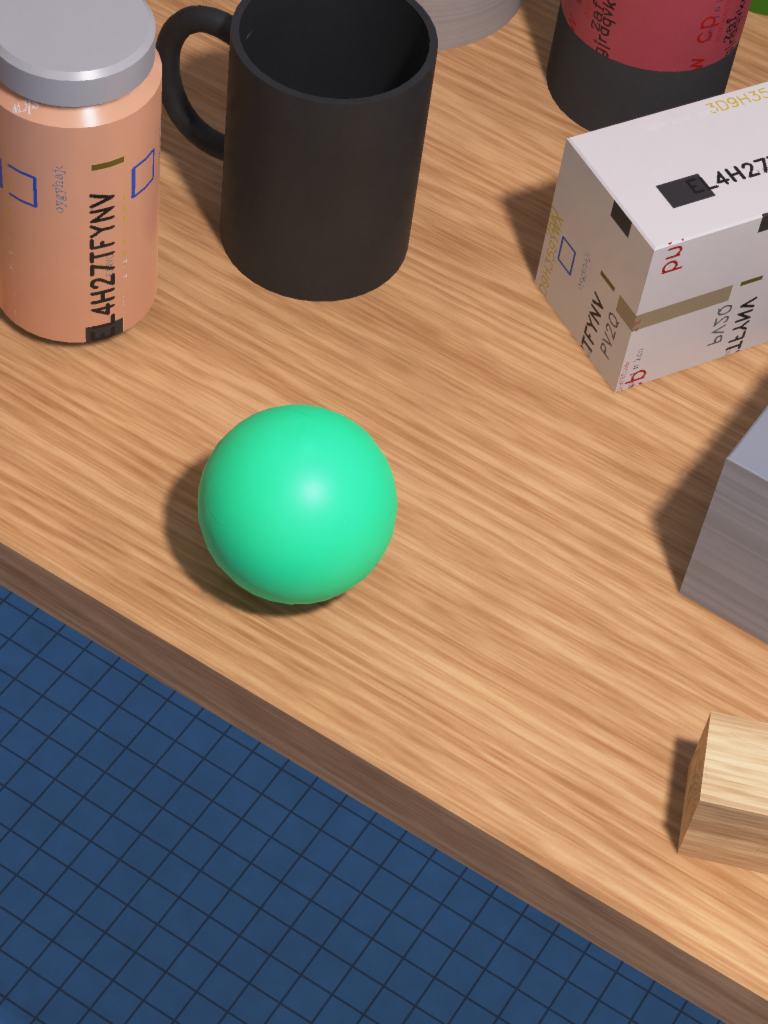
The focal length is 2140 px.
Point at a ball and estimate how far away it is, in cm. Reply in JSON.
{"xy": [297, 504], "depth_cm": 68.2}
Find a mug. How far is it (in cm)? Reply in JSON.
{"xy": [307, 153], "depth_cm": 76.1}
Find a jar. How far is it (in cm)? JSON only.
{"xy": [79, 165], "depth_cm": 71.8}
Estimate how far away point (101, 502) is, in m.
0.750
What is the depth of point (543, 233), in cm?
85.5
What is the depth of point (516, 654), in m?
0.727
